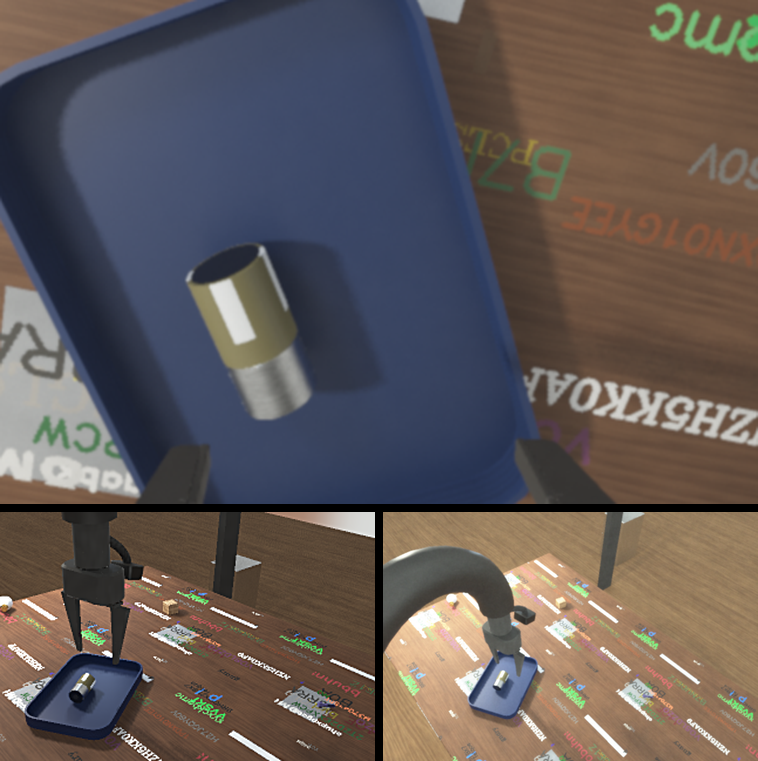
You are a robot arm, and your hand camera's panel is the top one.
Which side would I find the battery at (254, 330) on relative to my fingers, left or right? Left
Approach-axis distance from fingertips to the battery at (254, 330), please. 5 cm
